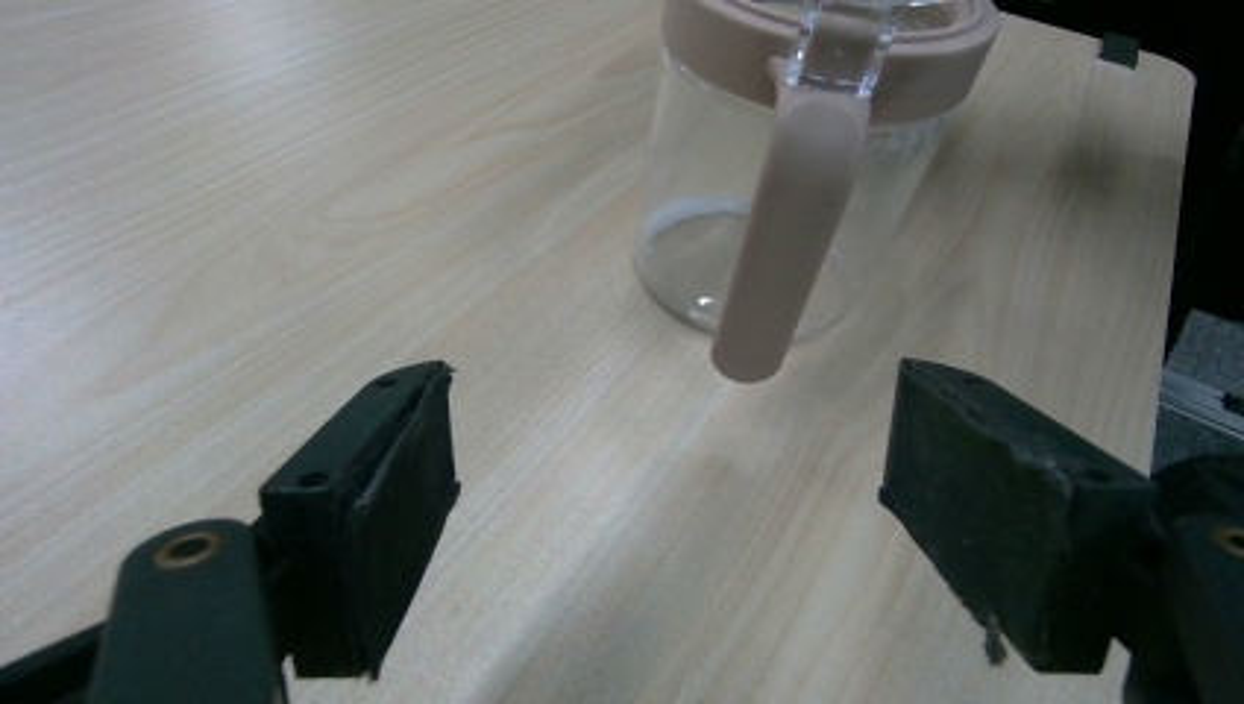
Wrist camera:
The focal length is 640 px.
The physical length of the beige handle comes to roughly 2.6 inches.
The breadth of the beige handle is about 0.7 inches.
